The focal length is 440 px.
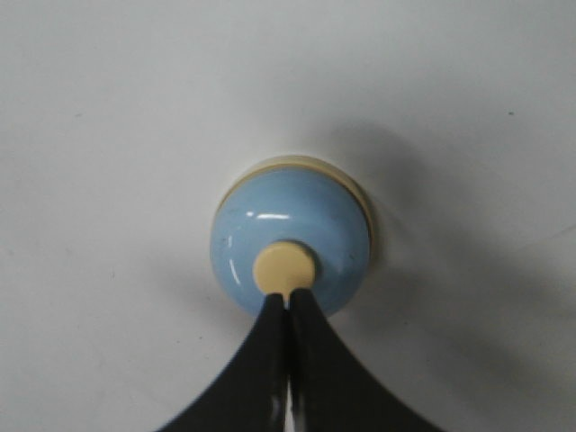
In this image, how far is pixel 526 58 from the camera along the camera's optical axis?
0.525ft

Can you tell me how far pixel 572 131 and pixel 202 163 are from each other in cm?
14.0

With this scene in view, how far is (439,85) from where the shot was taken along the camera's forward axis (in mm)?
165

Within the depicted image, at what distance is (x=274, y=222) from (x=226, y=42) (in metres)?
0.075

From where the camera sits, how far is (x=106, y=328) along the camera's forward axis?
19.7 centimetres

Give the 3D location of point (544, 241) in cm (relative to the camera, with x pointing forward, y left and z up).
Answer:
(17.4, -10.1, -1.4)

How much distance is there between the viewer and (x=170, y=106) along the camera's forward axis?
0.175 meters

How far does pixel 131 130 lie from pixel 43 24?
0.053 m

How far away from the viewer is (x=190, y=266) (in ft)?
0.618

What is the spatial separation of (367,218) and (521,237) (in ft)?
0.201

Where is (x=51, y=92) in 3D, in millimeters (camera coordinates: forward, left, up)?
(179, 93, 45)

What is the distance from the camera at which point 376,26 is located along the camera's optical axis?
16.2 centimetres

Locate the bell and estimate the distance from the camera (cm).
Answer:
(310, 229), 14.2 cm

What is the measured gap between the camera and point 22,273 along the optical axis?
19.5 cm

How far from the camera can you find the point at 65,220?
18.8cm

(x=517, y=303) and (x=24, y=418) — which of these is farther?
(x=24, y=418)

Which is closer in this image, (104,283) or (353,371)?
(353,371)

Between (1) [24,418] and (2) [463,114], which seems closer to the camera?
(2) [463,114]
